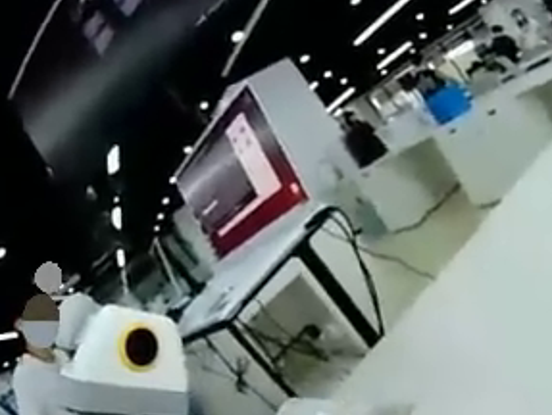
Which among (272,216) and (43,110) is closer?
(272,216)

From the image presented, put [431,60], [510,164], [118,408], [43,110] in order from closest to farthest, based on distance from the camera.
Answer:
[118,408], [43,110], [510,164], [431,60]

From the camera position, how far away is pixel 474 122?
8.531ft

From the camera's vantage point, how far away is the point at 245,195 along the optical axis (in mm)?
725

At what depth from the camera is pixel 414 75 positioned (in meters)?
5.095

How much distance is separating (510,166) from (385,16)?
3.320m

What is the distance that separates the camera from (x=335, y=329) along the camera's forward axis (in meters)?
2.088

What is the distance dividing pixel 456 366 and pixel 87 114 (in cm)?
76.3

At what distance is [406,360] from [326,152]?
4257 millimetres

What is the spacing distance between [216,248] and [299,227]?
0.320 metres

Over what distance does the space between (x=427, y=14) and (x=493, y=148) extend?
3.395 meters

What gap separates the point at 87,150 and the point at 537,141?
8.681ft

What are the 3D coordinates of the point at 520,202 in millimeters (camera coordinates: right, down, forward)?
(433, -25, 640)

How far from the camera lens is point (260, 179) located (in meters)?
0.684

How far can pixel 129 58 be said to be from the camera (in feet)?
2.162

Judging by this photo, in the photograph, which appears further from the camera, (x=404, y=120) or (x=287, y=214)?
(x=404, y=120)

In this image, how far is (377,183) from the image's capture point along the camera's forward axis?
12.192 feet

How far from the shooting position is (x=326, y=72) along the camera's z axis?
5.258m

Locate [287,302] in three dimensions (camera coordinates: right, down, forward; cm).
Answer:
(6.0, 52.6, 222.0)

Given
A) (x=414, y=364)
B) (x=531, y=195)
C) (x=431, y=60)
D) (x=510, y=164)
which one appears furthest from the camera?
(x=431, y=60)

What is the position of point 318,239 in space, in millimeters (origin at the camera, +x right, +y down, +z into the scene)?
(219, 164, 2099)

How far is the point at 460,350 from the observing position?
37.6 cm

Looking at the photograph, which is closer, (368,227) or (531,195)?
(531,195)
